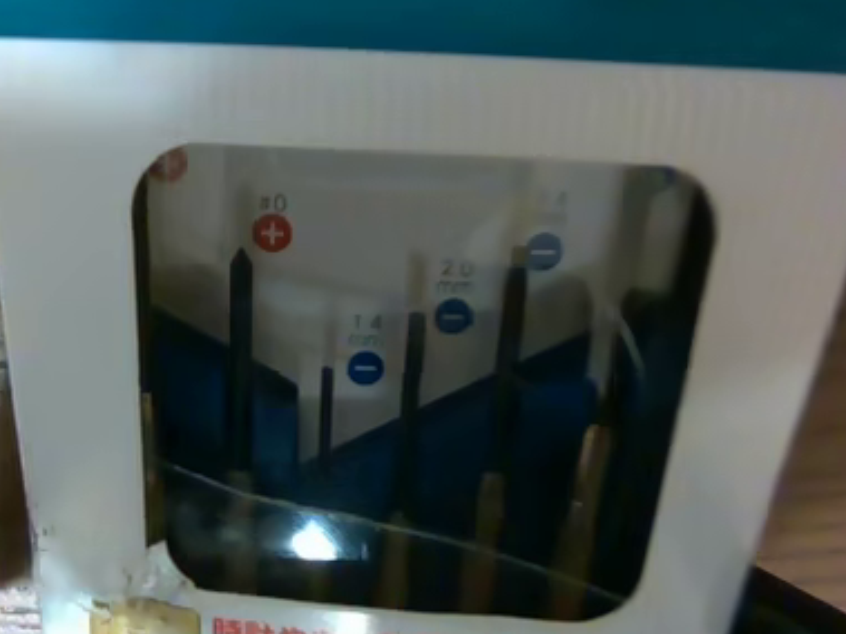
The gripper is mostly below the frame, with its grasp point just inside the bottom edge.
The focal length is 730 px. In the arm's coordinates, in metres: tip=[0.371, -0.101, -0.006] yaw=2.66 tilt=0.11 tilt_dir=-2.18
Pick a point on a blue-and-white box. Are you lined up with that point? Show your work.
Blue-and-white box: pixel (440, 458)
Where the gripper would land: (319, 608)
Error right in the picture ≈ 0.013 m
Error up in the picture ≈ 0.026 m
Picture right, in the arm's axes = (cos(yaw), sin(yaw)) = (cos(2.66), sin(2.66)) = (-0.886, 0.463)
Picture up, in the arm's axes = (-sin(yaw), cos(yaw)) = (-0.463, -0.886)
Move = error right * picture right + error up * picture up = 0.013 * (-0.886, 0.463) + 0.026 * (-0.463, -0.886) = (-0.024, -0.017) m
Goal = tip + move = (0.371, -0.101) + (-0.024, -0.017) = (0.347, -0.118) m
Length of the move = sqrt((-0.024)^2 + (-0.017)^2) = 0.029 m
Lined up (within 0.02 m)? 0.029 >= 0.02, so no
